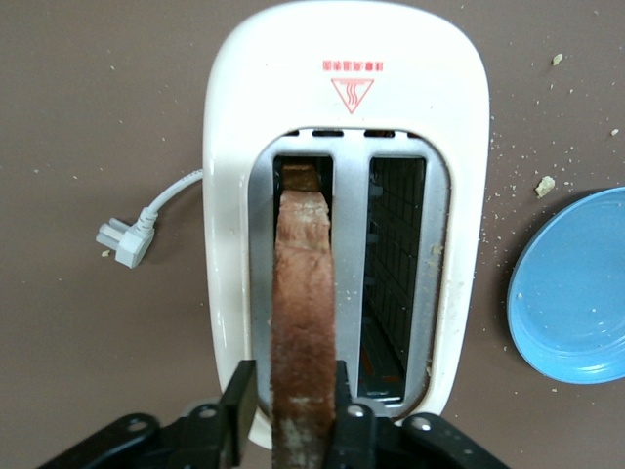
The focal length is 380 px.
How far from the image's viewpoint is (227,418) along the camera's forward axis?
123 mm

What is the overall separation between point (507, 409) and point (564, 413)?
0.227ft

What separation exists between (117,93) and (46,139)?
2.66 inches

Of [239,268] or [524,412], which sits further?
[524,412]

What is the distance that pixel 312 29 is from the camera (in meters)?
0.14

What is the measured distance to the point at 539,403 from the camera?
408 millimetres

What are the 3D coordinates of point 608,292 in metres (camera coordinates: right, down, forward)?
(0.289, 0.053, 0.369)

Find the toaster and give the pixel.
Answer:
(343, 117)

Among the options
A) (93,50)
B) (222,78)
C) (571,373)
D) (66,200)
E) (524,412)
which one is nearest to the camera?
(222,78)

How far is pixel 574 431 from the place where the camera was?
424mm

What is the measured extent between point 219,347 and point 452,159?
5.44 inches

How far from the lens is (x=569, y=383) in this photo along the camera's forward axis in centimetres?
40.4

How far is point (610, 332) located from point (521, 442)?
0.15 m

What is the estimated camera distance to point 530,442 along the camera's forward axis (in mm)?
423

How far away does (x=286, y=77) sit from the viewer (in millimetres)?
147

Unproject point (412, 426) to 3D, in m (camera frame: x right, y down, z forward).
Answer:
(0.028, 0.054, 0.108)

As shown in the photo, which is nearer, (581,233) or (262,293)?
(262,293)

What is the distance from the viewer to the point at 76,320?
0.34m
